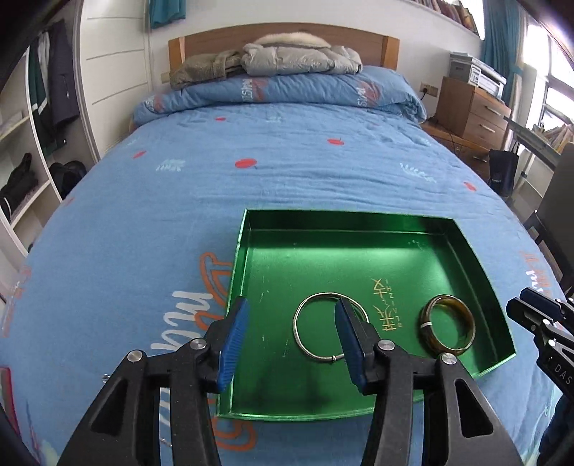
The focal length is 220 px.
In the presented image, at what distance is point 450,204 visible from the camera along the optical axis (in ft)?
1.169

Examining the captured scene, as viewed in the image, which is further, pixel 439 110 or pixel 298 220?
pixel 439 110

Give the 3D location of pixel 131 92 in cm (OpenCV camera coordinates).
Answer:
(-106.7, -101.5, 90.8)

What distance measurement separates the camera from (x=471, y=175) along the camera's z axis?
1.627 ft

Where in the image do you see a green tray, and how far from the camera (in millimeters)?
[359, 251], 258 millimeters

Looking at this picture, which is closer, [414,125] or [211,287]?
[211,287]

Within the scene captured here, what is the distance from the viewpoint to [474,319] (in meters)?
0.175

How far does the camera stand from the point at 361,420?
0.131m

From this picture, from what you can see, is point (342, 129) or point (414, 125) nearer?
point (342, 129)

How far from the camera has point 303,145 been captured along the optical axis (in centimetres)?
49.0

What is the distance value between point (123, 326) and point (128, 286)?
55 millimetres

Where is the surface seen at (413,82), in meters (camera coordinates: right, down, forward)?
(0.906, -1.206, 1.121)

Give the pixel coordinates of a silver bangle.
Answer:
[305,344]

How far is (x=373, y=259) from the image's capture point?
250 mm

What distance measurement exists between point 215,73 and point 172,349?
109.9cm

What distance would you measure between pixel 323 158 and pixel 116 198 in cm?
44.8

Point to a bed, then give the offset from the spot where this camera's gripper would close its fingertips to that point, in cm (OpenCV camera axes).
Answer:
(287, 172), offset (-0.8, -16.5, 25.7)

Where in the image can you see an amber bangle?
(466, 323)

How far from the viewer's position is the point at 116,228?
0.922ft

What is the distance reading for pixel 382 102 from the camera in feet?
2.835

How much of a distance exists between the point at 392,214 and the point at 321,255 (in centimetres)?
10.8
